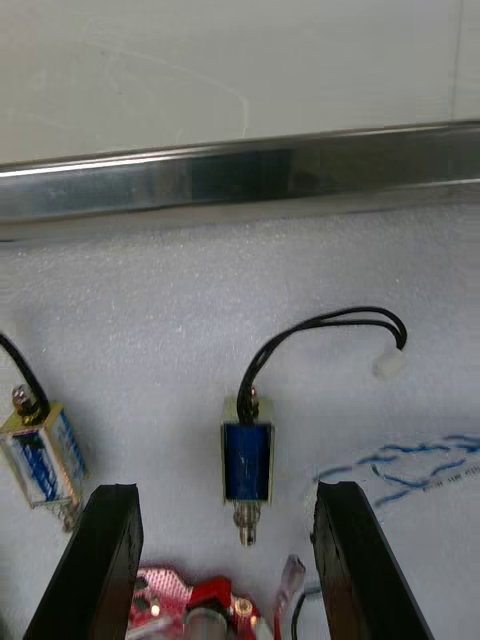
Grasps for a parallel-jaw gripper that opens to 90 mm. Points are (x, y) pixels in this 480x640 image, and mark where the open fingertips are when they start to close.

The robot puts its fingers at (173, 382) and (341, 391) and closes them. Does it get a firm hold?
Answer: No

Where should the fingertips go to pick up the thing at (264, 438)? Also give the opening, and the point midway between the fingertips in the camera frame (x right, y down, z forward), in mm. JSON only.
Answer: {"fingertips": [[186, 436], [305, 437]], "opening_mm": 39, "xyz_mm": [5, 41, 127]}

